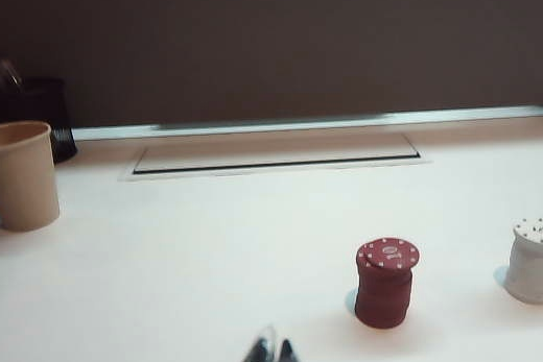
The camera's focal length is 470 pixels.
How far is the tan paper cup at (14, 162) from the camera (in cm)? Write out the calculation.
Actual size ≈ 11.4 cm
Endpoints: (10, 123), (22, 231)
Size in the image = √((22 − 10)² + (231 − 123)²) = 109 px
Distance = focal length × actual size ÷ size in the image = 470 × 11.4 ÷ 109 = 49.2 cm
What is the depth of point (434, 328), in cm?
34.5
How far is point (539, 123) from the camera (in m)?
0.741
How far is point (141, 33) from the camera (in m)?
0.643
